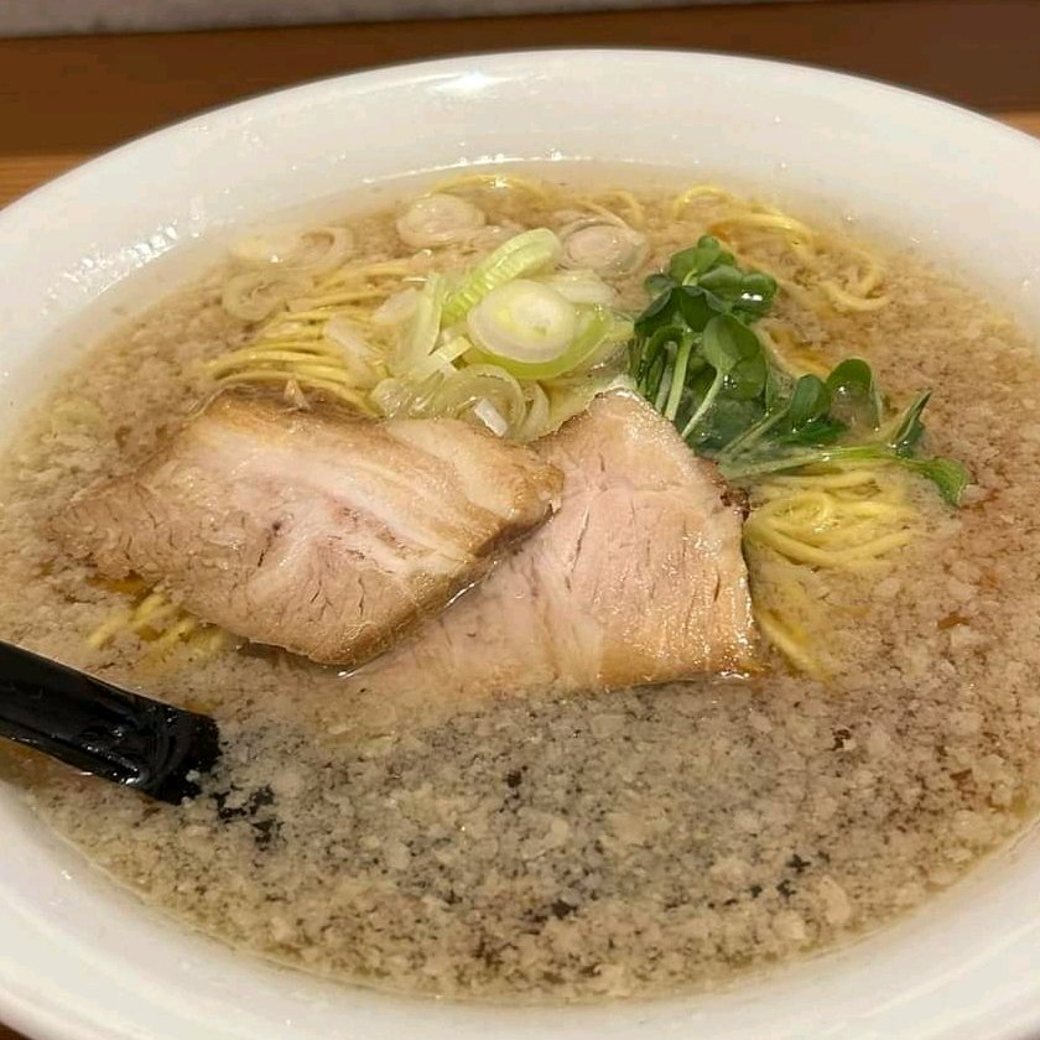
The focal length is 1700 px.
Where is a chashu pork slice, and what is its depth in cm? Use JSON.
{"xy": [312, 521], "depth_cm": 27.4}
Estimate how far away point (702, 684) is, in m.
0.272
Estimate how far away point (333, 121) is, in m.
0.366
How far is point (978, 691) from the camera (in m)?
0.267
